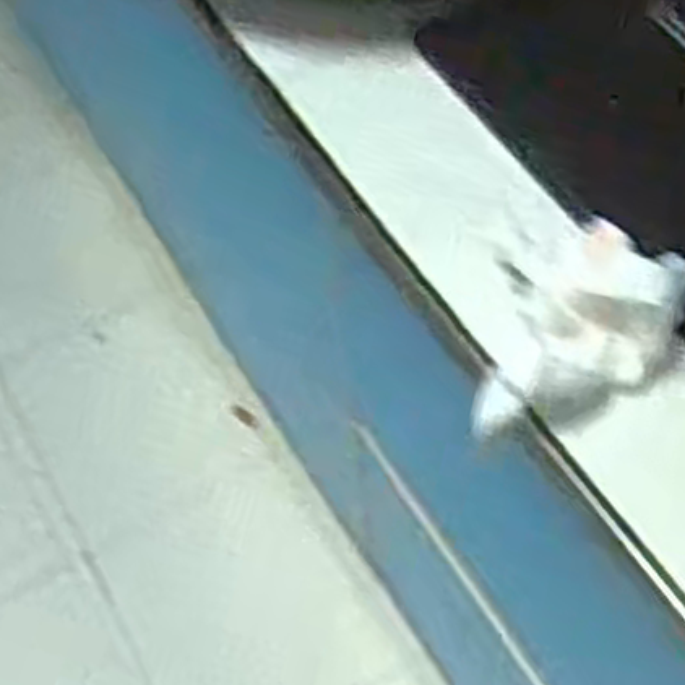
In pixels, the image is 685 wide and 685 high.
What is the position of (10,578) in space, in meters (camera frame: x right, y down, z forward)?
(-0.380, 0.268, 1.477)

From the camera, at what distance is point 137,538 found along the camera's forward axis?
1474 mm

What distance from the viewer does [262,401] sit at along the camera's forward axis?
1502 mm

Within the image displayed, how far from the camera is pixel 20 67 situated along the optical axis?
184.4cm

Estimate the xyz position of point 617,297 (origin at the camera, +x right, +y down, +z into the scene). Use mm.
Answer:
(132, -22, 584)

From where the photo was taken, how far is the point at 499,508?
103.1 centimetres

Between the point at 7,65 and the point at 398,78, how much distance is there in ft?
4.199

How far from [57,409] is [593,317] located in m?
1.090

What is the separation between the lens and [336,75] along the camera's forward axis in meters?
0.752

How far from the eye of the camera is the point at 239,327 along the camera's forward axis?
152.8 centimetres

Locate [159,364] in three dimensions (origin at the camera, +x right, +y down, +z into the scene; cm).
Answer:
(-22.4, 2.5, 155.2)

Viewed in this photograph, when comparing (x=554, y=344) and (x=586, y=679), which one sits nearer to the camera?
(x=554, y=344)

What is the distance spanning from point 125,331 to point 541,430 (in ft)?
3.482

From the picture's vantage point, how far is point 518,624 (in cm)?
101.2

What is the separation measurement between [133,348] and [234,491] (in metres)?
0.238

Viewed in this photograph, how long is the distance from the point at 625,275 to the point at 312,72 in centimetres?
26.8

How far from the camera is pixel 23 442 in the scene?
1.567 metres

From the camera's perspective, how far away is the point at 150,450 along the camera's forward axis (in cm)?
150.6

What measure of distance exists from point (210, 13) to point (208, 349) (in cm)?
79.0
